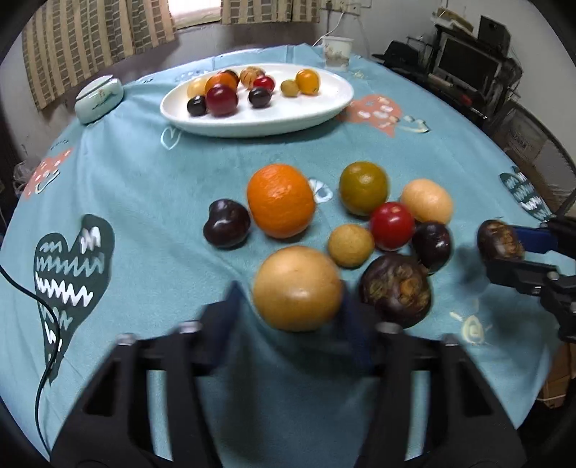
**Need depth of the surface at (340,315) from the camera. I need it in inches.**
4.5 in

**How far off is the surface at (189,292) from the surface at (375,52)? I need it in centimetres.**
154.7 cm

